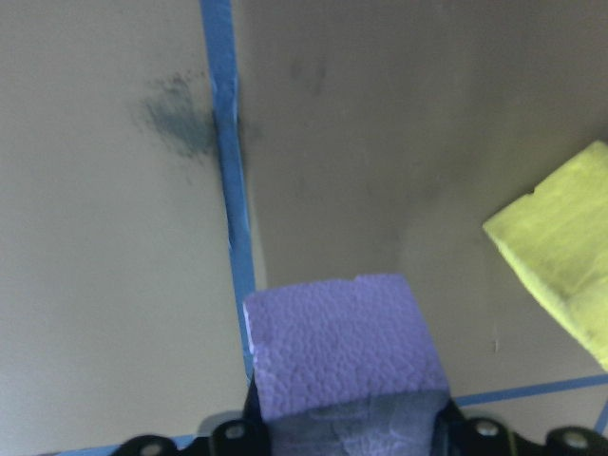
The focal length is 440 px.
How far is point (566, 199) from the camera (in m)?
0.188
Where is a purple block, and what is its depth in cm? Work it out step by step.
Location: (342, 347)
Endpoints: (256, 383), (439, 360)
Apparent size = sqrt((439 - 256)^2 + (383 - 360)^2) = 184 px
Real size ≈ 5.3 cm
Depth = focal length * real size / apparent size = 440 * 5.3 / 184 = 12.7 cm
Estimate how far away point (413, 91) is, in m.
0.174
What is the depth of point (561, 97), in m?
0.184
